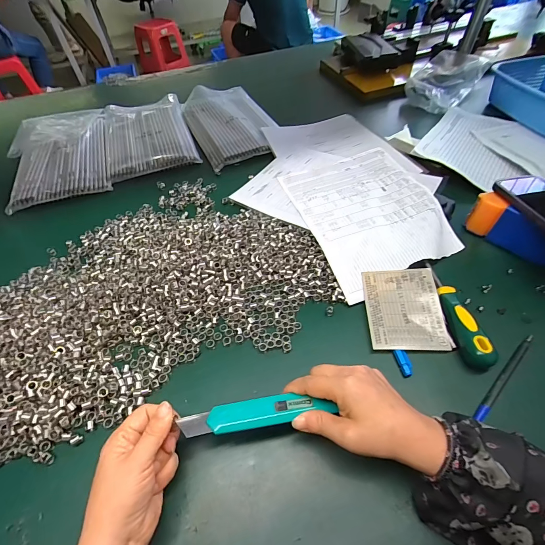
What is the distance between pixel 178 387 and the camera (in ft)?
1.169

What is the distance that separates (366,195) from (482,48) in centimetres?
86.8

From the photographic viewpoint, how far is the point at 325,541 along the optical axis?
0.869 feet

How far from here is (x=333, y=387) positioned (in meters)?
0.271

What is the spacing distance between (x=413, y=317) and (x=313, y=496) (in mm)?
225

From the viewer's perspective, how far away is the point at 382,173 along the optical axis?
550 millimetres

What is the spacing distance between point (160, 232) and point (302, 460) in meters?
0.377

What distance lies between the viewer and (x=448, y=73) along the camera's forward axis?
0.815 metres

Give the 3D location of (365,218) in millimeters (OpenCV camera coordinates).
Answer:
(143, -83, 480)

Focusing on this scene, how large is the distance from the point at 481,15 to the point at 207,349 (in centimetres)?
102.2

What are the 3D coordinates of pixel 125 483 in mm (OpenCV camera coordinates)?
(-112, 160, 235)

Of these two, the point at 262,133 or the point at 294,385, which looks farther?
the point at 262,133

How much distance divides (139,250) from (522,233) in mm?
560

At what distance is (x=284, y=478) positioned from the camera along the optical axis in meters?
0.295

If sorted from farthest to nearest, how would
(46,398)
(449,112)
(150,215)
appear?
(449,112) → (150,215) → (46,398)

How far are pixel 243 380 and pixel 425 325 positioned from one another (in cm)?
22.8

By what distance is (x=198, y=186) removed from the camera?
0.593m

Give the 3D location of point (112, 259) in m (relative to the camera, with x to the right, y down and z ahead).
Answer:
(-0.249, -0.021, 0.483)

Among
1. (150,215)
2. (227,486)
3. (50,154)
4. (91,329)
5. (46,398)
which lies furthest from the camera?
(50,154)

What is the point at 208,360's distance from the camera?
0.374 meters

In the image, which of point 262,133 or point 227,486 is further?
point 262,133

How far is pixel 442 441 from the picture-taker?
0.820 feet

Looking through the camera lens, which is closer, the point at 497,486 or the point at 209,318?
the point at 497,486
